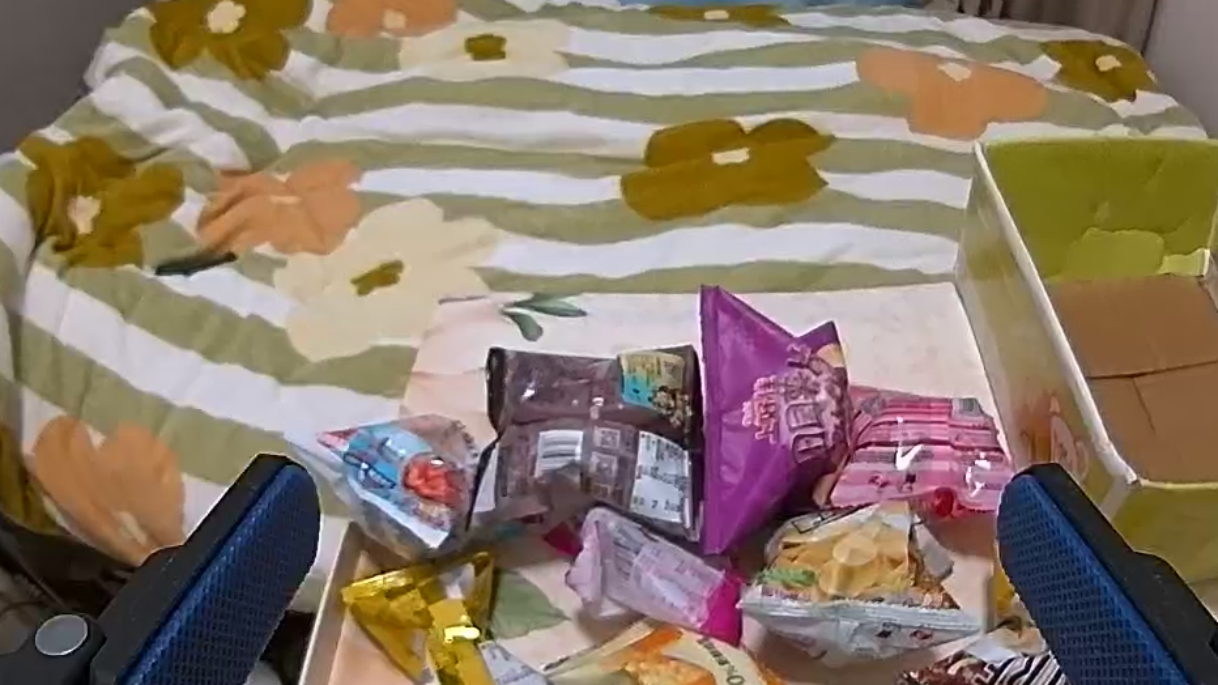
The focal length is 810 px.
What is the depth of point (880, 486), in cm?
40.6
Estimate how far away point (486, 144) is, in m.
1.105
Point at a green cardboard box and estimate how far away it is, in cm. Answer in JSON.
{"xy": [1051, 207], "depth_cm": 56.9}
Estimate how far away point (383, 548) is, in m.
0.421
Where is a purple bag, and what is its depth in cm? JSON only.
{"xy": [775, 388], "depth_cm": 41.8}
